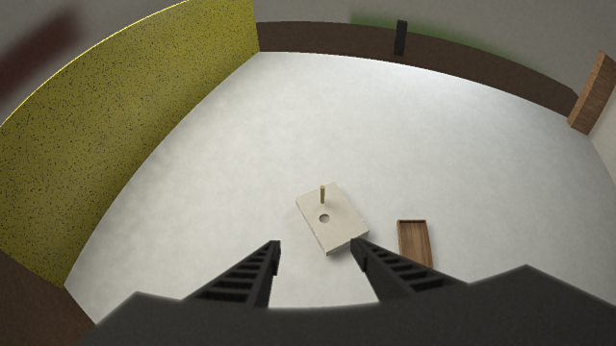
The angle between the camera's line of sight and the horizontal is 49°.
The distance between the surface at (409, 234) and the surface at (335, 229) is 13.7 centimeters.
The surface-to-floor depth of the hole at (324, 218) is 0.7 centimeters.
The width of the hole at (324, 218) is 1.9 centimeters.
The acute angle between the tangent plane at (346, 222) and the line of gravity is 90°.
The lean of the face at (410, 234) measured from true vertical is 90°.
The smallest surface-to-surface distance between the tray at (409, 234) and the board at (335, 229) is 5.5 centimeters.
